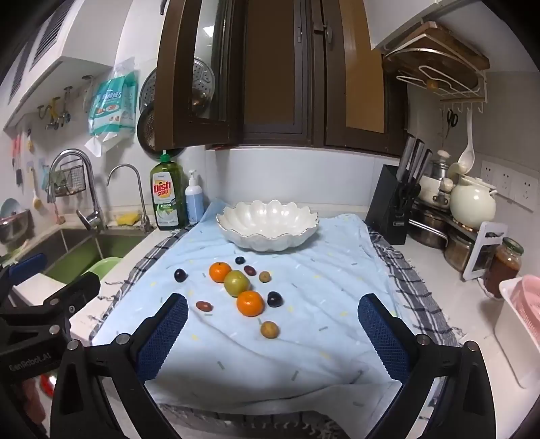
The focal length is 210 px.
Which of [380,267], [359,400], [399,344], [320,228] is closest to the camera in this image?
[399,344]

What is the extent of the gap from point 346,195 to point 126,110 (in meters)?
0.875

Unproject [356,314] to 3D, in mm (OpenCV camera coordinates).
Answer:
(143, 142, 320)

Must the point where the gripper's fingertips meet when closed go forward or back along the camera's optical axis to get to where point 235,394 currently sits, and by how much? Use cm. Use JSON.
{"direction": "forward", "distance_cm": 6.2}

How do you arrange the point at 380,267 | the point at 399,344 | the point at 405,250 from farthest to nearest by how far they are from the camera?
the point at 405,250, the point at 380,267, the point at 399,344

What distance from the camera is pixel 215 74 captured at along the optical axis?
501 millimetres

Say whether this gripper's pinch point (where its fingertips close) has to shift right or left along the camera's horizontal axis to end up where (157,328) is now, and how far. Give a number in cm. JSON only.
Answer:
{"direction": "left", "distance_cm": 5.1}

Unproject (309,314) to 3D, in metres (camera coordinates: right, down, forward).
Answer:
(0.060, 0.136, 0.326)

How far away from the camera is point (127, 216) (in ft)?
2.288

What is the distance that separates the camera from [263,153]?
25.48 inches

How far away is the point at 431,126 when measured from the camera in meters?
0.543

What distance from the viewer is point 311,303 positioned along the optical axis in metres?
0.351

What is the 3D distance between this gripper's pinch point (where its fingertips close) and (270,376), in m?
0.170

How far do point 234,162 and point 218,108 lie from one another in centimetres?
19.4

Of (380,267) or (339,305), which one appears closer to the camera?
(339,305)

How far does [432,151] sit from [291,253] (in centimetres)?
67.5

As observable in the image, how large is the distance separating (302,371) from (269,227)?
46.6 cm

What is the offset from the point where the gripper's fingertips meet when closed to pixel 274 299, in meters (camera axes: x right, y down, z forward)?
(0.001, 0.076, 0.211)

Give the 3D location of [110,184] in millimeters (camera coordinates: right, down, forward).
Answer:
(-701, -210, 681)

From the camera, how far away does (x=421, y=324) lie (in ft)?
0.914

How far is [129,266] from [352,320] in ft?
1.686

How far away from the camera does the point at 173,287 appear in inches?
14.70

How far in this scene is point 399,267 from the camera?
17.70 inches

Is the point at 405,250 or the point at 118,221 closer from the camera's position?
the point at 405,250

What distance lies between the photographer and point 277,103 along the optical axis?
70.5cm

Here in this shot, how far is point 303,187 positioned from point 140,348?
2.240 ft

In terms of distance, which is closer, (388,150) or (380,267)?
(380,267)
